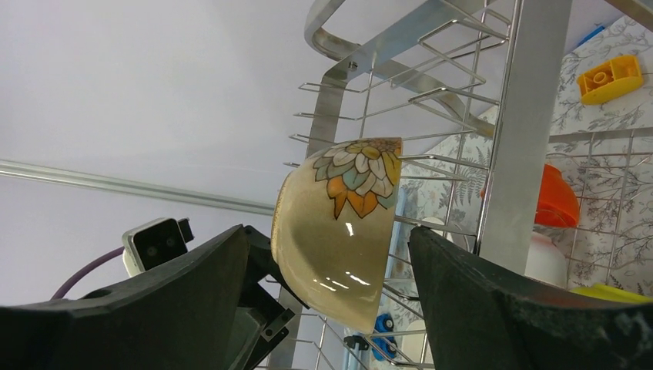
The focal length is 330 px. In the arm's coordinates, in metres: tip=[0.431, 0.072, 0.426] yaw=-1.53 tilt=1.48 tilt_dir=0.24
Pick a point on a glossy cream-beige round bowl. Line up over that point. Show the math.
Glossy cream-beige round bowl: at (334, 211)
Going straight down, the gripper lands at: (327, 229)
Offset right in the picture ≈ 0.008 m
Offset up in the picture ≈ 0.006 m
Picture right, in the arm's axes = (cos(yaw), sin(yaw)) = (cos(-1.53), sin(-1.53)) = (0.041, -0.999)
Picture up, in the arm's axes = (-sin(yaw), cos(yaw)) = (0.999, 0.041)
Move = offset right * picture right + offset up * picture up = 0.008 * (0.041, -0.999) + 0.006 * (0.999, 0.041) = (0.006, -0.008) m
New position = tip + move = (0.431, 0.072) + (0.006, -0.008) = (0.437, 0.064) m
Distance to move = sqrt(0.006^2 + (-0.008)^2) = 0.010 m
Lined up to begin with (within 0.02 m)? 0.010 < 0.02, so yes
